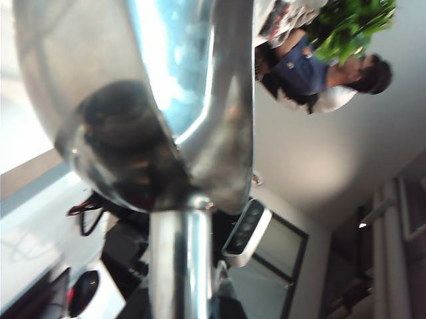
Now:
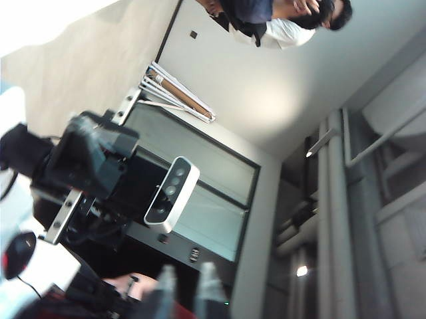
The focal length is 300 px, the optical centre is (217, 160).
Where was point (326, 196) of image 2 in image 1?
[383, 274]
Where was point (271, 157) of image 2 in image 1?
[320, 226]
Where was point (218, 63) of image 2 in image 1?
[267, 130]
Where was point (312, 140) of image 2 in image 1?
[365, 210]
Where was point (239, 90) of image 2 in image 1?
[287, 156]
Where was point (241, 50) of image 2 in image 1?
[289, 118]
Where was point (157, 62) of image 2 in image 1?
hidden
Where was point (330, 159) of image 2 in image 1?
[386, 232]
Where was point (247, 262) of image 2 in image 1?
out of view
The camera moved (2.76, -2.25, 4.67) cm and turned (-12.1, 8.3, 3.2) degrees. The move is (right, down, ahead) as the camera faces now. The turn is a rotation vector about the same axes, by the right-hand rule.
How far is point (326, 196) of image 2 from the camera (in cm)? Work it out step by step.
Same point in image 1: (383, 274)
Lens distortion: small
With the camera's turn undone = (383, 274) rotated by (12.1, -8.3, -3.2) degrees = (327, 194)
Disparity in y = 194 - 196 = -2 px, too small to triangulate
Depth ~ 325.2 cm
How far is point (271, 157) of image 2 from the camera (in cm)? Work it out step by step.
Same point in image 1: (320, 226)
Lens distortion: small
With the camera's turn undone = (320, 226) rotated by (12.1, -8.3, -3.2) degrees = (273, 156)
Disparity in x = 273 - 271 = 2 px, too small to triangulate
Depth ~ 510.5 cm
